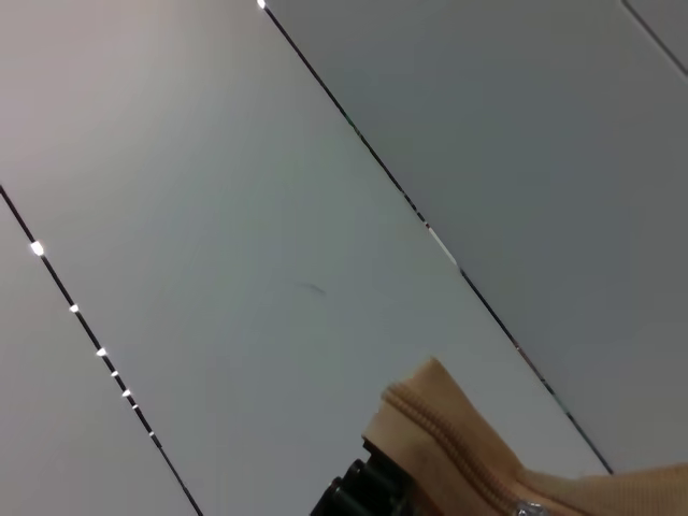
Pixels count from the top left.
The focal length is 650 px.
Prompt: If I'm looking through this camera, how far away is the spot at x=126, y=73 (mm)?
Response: 805 mm.

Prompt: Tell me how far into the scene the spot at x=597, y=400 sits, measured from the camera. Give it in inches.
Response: 29.2 in.

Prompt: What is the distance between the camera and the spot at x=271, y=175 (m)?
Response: 0.806 m.

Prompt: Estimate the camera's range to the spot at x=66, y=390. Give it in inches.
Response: 27.4 in.

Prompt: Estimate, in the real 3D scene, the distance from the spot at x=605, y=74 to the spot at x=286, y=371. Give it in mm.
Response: 449 mm.

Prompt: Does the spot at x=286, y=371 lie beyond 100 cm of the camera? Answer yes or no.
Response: No.

